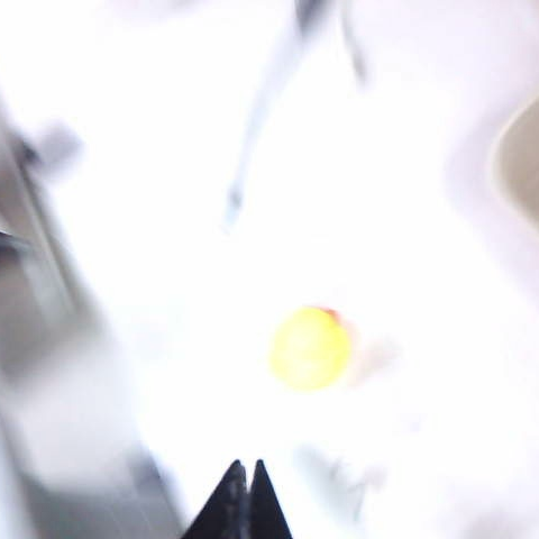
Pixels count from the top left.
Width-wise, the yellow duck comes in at 5.2cm.
